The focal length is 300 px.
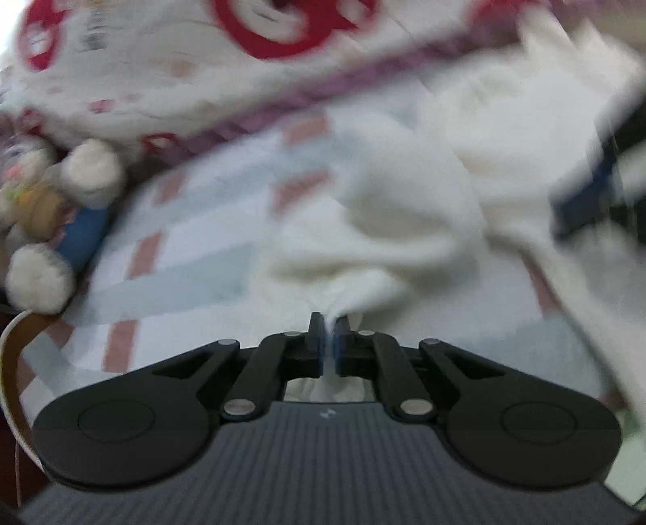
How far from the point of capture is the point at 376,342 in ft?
0.319

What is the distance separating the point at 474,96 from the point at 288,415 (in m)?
0.324

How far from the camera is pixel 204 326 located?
0.828ft

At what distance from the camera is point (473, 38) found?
1.041ft

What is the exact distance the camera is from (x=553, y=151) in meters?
0.194

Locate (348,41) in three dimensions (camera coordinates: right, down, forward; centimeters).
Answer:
(3.2, -30.1, 34.6)

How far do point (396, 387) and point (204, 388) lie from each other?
49 mm

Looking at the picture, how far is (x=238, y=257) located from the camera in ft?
0.937

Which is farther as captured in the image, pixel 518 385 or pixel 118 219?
pixel 118 219

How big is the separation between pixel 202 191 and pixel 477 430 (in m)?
0.415

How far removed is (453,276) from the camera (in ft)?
0.616

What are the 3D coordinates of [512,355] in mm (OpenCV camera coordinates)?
(112, 60, 146)

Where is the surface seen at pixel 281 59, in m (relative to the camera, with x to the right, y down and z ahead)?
(-0.064, -0.283, 0.365)

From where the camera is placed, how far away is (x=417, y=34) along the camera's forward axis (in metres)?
0.328

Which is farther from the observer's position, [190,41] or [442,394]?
[190,41]

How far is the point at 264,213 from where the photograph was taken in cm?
30.8

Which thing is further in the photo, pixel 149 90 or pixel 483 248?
pixel 149 90

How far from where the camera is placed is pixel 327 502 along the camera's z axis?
0.120ft

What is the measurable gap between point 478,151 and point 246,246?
0.751ft

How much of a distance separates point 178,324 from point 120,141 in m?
0.365

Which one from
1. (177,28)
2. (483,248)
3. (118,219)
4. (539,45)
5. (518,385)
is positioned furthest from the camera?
(118,219)

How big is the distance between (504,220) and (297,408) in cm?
19.2

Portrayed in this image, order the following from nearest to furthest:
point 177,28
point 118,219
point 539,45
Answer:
point 539,45, point 177,28, point 118,219
